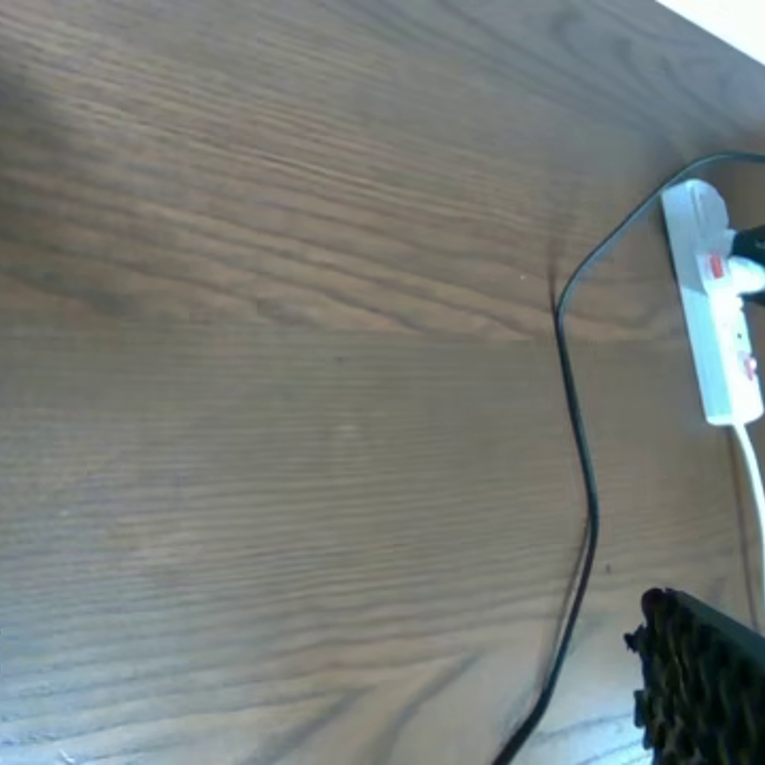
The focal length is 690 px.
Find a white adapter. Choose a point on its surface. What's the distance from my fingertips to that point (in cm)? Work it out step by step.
Where the fingertips would meet: pixel (323, 628), depth: about 9.5 cm
White adapter: pixel (715, 275), depth: about 56.1 cm
Ahead = object depth - fingertip depth = 56.1 - 9.5 = 46.6 cm
Right of the fingertips: about 31.5 cm
Down from the fingertips: about -12.3 cm
Total distance = sqrt(ahead^2 + right^2 + down^2) = sqrt(46.6^2 + 31.5^2 + (-12.3)^2) = 57.6 cm
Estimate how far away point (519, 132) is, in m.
0.50
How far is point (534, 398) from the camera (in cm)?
45.3
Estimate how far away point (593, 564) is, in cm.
45.6
